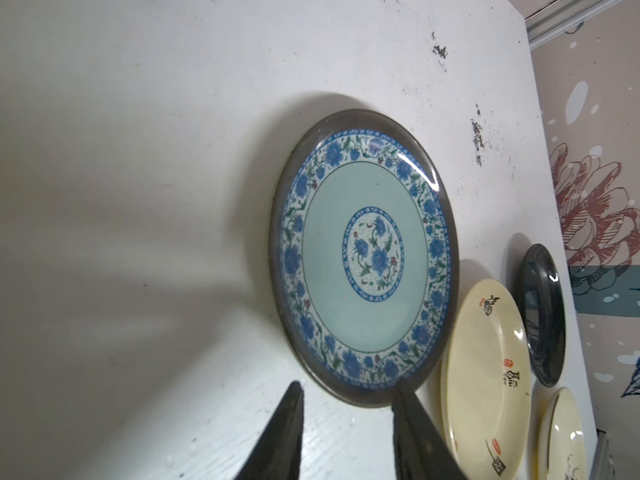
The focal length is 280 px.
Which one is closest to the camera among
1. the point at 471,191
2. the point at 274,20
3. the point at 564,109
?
the point at 274,20

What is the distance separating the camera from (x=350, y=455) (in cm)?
14.9

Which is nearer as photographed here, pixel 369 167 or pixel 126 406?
pixel 126 406

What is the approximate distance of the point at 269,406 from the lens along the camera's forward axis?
0.418ft

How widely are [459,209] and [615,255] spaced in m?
0.434

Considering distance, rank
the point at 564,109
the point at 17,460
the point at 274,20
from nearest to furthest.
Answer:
the point at 17,460
the point at 274,20
the point at 564,109

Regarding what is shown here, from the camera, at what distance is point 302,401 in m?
0.089

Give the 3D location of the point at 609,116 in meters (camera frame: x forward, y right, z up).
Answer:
(0.417, 0.486, 0.194)

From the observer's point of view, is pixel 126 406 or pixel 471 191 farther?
pixel 471 191

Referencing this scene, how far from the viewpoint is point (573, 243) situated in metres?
0.484

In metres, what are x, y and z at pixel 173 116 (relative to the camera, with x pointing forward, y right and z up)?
(0.115, -0.057, 0.045)

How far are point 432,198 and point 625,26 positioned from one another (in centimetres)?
53.0

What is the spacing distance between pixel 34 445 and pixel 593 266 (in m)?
0.691

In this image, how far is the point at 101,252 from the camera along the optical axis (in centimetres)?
10.0

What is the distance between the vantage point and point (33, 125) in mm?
93

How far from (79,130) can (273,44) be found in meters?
0.094

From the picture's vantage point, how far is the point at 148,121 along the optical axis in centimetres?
11.0

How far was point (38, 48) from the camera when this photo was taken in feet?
0.312

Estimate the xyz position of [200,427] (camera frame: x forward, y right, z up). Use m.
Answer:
(0.111, -0.043, -0.065)

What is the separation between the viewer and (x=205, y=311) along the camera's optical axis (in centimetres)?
11.5

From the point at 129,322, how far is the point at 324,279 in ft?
0.267

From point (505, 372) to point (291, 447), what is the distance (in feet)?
0.897

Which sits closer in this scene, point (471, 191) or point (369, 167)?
point (369, 167)
